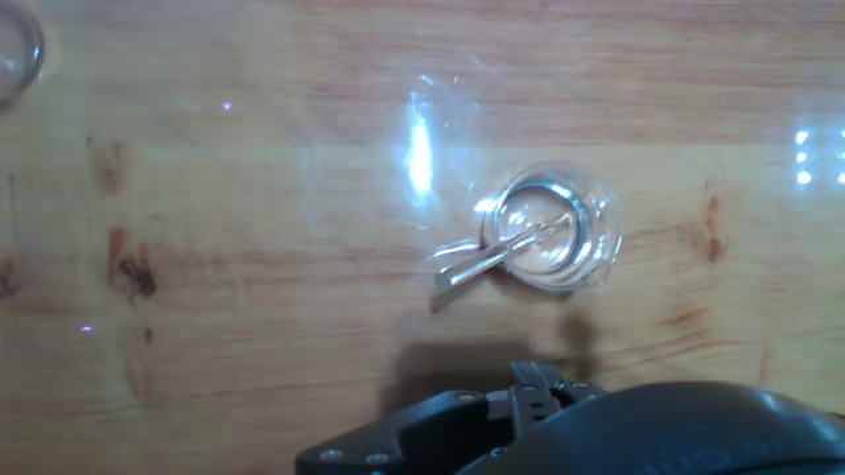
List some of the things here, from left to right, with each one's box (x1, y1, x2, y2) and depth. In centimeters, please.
1. round glass dish: [0, 0, 44, 111], 46.2 cm
2. glass stirring rod: [434, 215, 572, 293], 46.8 cm
3. round glass dish: [482, 162, 623, 292], 45.9 cm

